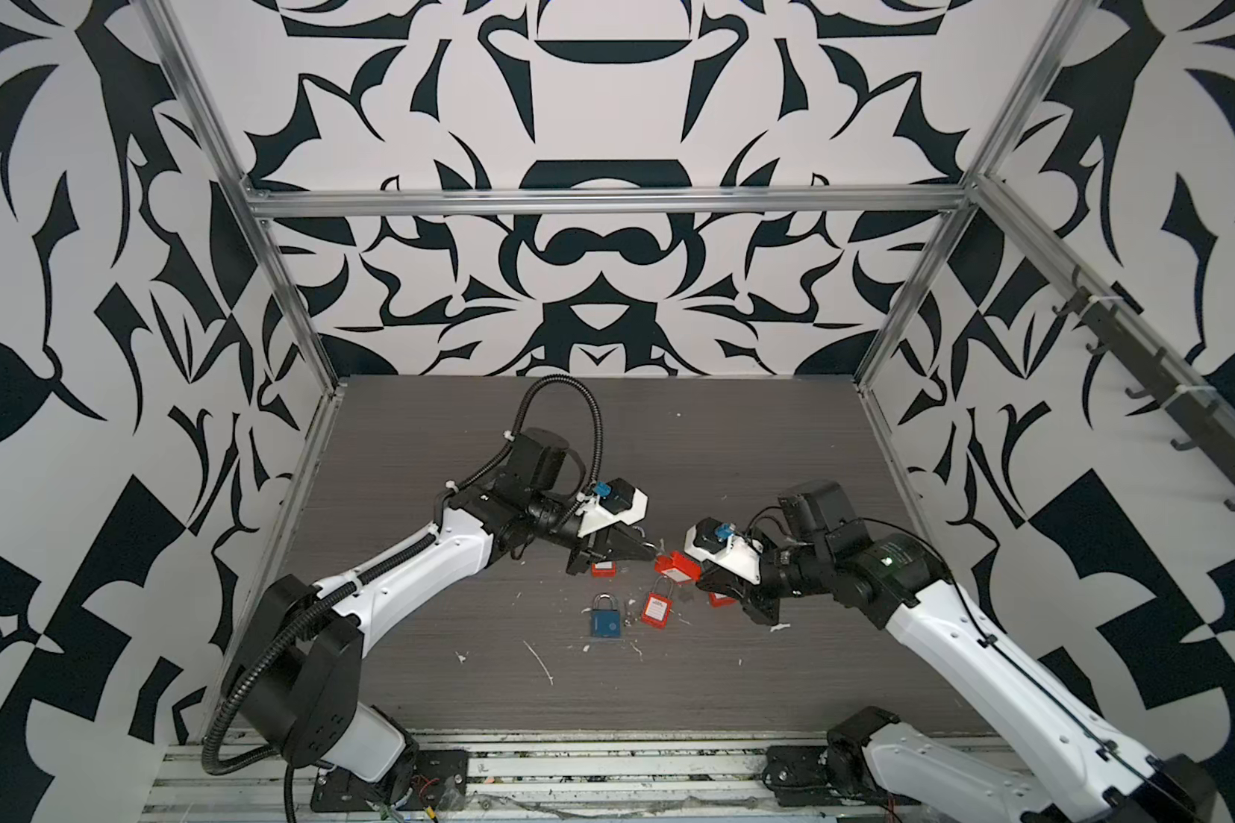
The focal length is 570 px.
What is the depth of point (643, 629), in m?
0.895
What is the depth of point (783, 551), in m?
0.650
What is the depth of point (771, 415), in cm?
119.1
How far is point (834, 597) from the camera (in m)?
0.575
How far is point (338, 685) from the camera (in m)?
0.445
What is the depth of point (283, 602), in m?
0.447
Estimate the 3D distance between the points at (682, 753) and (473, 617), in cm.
36.6
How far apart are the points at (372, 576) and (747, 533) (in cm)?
44.3
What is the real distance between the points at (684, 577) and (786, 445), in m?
0.527
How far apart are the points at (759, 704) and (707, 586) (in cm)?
23.3
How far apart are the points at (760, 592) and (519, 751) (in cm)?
40.7
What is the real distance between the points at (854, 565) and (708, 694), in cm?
38.9
